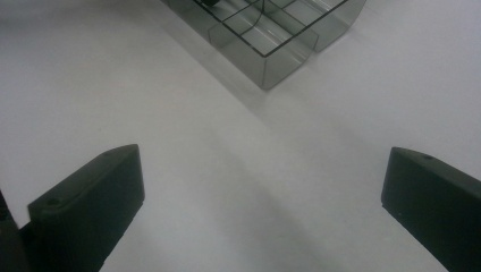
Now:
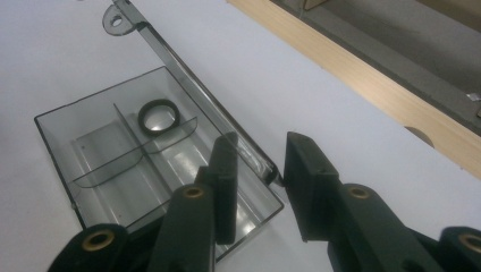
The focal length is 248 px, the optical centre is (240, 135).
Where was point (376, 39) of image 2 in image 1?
out of view
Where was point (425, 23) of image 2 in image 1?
out of view
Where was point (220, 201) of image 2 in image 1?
on the gripper
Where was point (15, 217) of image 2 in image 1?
[119, 31]
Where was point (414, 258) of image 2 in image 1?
on the gripper
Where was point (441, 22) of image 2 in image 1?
out of view
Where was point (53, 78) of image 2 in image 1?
out of view
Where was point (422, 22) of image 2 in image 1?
out of view
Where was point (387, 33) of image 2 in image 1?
out of view
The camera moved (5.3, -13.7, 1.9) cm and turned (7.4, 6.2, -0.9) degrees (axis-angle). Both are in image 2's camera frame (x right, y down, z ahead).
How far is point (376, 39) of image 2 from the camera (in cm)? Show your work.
In image 1: out of view, so can't triangulate
Depth by eye ≈ 170.1 cm
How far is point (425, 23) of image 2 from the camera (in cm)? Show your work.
In image 1: out of view, so can't triangulate
Depth by eye ≈ 188.8 cm
